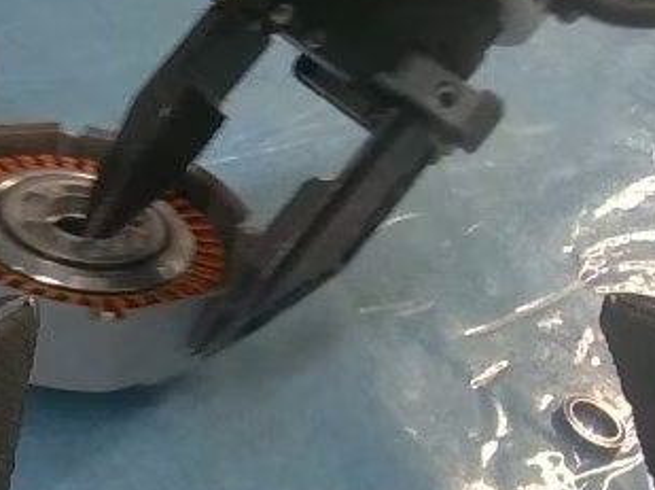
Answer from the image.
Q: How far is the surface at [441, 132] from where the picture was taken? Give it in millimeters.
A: Depth: 186 mm.
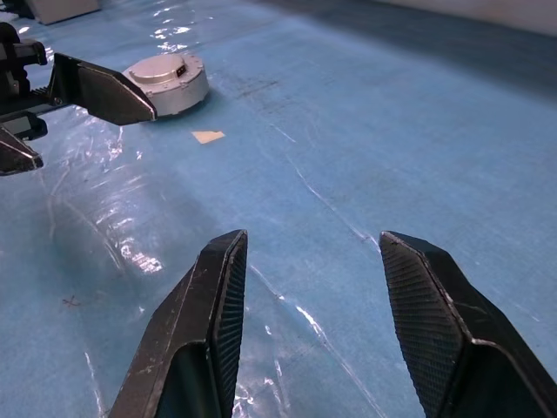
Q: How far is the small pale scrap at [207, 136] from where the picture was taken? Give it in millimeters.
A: Depth: 328 mm.
